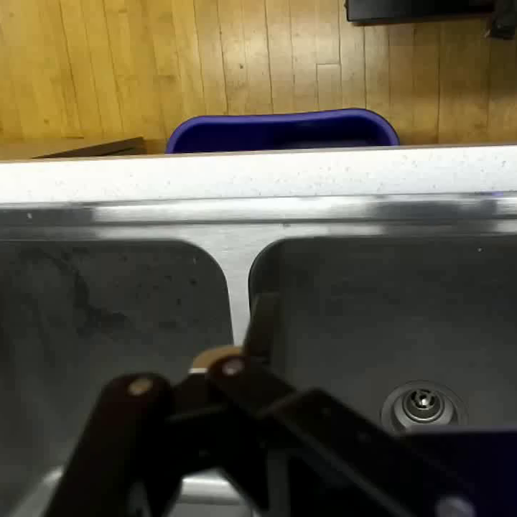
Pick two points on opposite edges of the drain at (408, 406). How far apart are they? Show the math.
Actual size ≈ 9.9 cm
Edge pixels: (381, 410), (459, 399)
Size in pixels = √((459 - 381)² + (410 - 399)²) = 79 px
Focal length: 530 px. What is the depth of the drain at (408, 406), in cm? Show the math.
Distance = focal length × actual size / size in pixels = 530 × 9.9 / 79 = 66.4 cm
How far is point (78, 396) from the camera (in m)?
0.73
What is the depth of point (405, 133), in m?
1.33
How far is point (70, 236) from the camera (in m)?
0.56
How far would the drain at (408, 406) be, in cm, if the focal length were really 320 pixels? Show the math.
Distance = focal length × actual size / size in pixels = 320 × 9.9 / 79 = 40.1 cm
